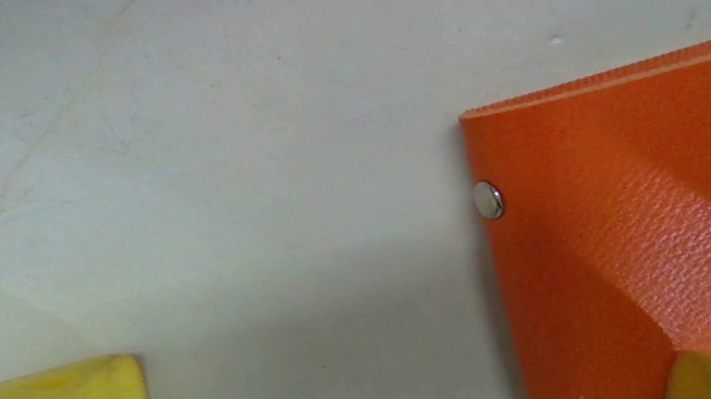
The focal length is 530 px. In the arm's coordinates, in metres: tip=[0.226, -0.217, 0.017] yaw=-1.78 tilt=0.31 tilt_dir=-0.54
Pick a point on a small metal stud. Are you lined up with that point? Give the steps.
Small metal stud: at (487, 197)
Going straight down, the gripper lands at: (401, 367)
Offset right in the image ≈ 0.013 m
Offset up in the image ≈ 0.033 m
Image right, in the arm's axes = (cos(yaw), sin(yaw)) = (cos(-1.78), sin(-1.78)) = (-0.208, -0.978)
Image up, in the arm's axes = (-sin(yaw), cos(yaw)) = (0.978, -0.208)
Move = offset right × image right + offset up × image up = 0.013 × (-0.208, -0.978) + 0.033 × (0.978, -0.208) = (0.030, -0.020) m
Goal = tip + move = (0.226, -0.217) + (0.030, -0.020) = (0.256, -0.237) m
Length of the move = √(0.030² + (-0.020)²) = 0.036 m
Lined up (within 0.02 m)? 0.036 ≥ 0.02, so no
